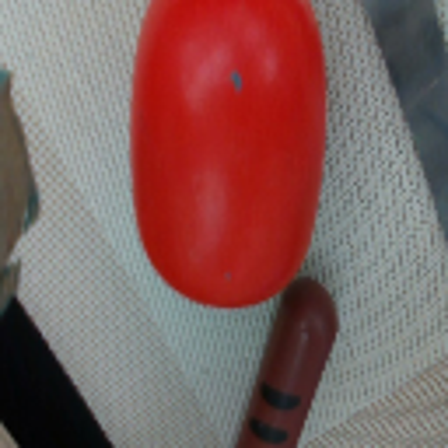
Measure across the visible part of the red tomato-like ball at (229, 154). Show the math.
Actual size ≈ 4.3 cm
Edges: (134, 154), (323, 154)
Apparent size = 323 - 134 = 189 px
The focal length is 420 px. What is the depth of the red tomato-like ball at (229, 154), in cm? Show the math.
Distance = focal length * actual size / apparent size = 420 * 4.3 / 189 = 9.6 cm
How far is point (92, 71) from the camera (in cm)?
12.5
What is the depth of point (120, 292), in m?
0.146
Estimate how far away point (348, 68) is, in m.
0.118
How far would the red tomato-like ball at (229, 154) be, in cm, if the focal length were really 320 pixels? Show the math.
Distance = focal length * actual size / apparent size = 320 * 4.3 / 189 = 7.3 cm
